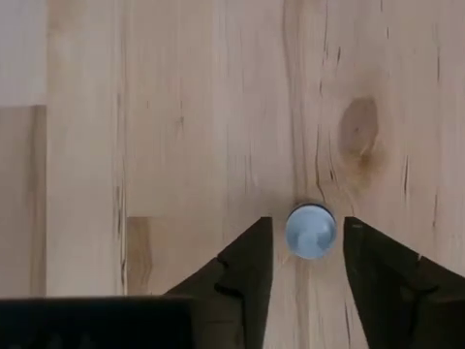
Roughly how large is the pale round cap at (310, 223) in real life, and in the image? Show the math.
Physical span ≈ 1.8 cm
Endpoints: (310, 204), (310, 259)
Apparent span = 259 - 204 = 55 px
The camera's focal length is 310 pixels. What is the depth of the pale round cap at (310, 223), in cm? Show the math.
Distance from the camera = focal length · physical span / apparent span = 310 · 1.8 / 55 = 10.1 cm
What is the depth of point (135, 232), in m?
0.150
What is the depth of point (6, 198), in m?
0.159
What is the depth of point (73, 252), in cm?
15.3
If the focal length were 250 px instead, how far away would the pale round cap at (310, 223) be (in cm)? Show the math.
Distance from the camera = focal length · physical span / apparent span = 250 · 1.8 / 55 = 8.2 cm
